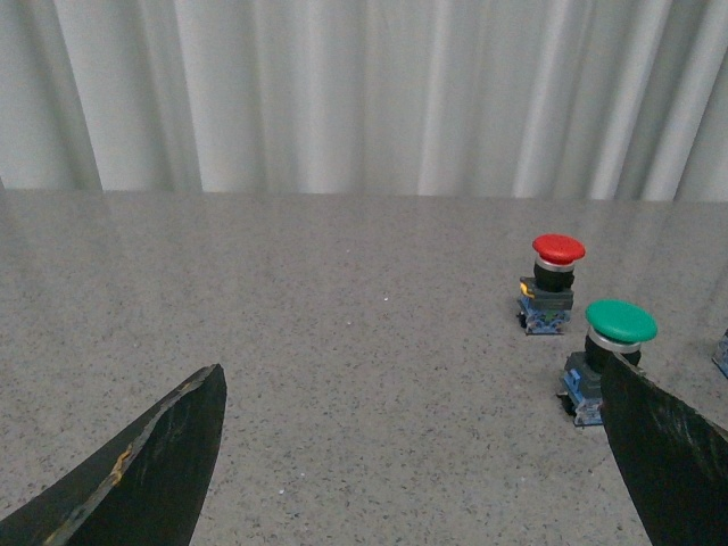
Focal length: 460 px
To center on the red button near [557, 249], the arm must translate right.
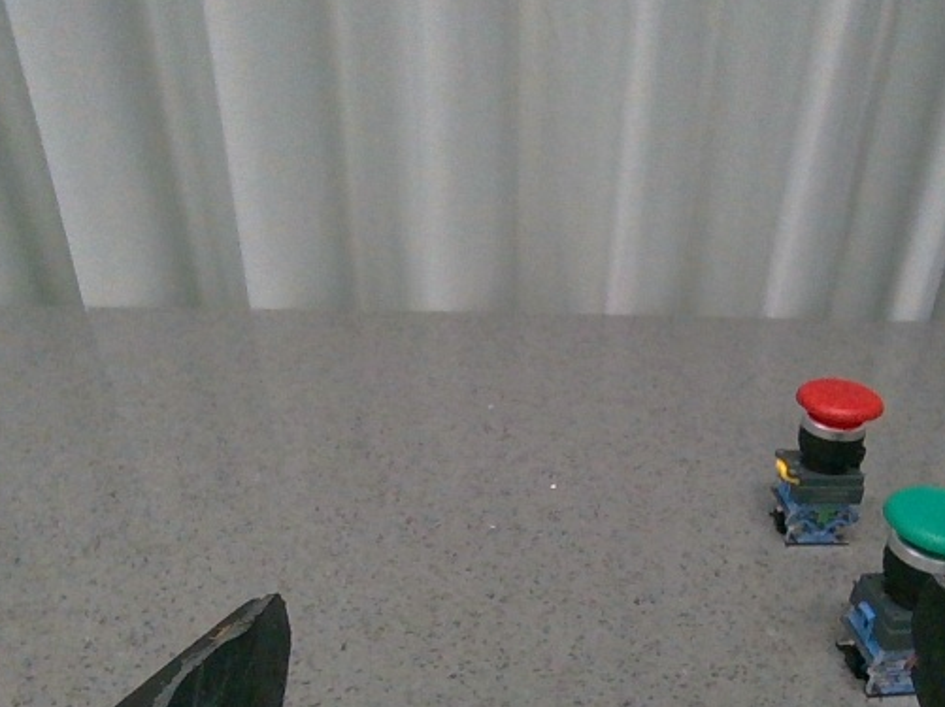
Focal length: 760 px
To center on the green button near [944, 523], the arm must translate right.
